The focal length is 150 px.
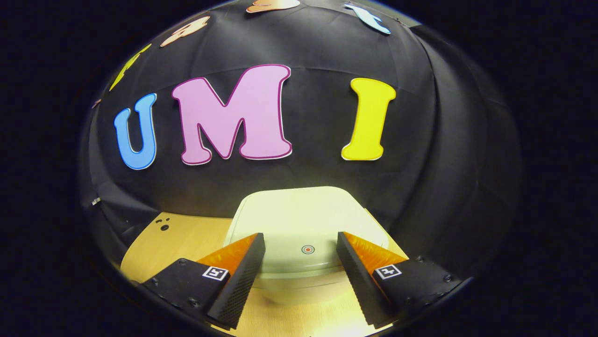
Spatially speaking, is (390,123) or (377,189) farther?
(377,189)

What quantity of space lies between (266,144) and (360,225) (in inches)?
12.75

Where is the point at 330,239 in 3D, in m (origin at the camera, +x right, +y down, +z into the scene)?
(0.037, 0.089, 0.160)

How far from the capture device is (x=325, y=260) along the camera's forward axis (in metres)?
0.133

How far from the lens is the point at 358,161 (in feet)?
1.525

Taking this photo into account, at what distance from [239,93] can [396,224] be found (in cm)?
94.1

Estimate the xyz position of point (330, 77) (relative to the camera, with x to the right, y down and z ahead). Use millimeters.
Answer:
(84, -288, 317)

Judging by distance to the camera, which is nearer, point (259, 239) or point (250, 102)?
point (259, 239)

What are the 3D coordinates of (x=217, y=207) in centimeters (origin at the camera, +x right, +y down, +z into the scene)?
(-32.3, 15.3, 52.6)

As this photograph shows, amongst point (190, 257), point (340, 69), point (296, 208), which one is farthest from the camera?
point (190, 257)

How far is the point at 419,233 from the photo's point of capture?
513 mm

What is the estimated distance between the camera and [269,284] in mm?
118

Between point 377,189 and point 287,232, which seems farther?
point 377,189

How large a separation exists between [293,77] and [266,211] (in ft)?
1.174

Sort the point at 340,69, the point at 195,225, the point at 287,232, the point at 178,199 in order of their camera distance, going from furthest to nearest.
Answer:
the point at 195,225 → the point at 178,199 → the point at 340,69 → the point at 287,232

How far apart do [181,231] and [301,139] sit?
67.7 centimetres

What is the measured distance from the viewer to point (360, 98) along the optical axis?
0.350 m

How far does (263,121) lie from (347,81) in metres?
0.265

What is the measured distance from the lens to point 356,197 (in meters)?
0.563

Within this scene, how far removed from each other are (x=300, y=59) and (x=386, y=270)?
46.2 centimetres

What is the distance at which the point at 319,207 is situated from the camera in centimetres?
23.5

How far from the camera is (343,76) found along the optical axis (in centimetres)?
31.7

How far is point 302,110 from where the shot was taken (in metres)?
0.362
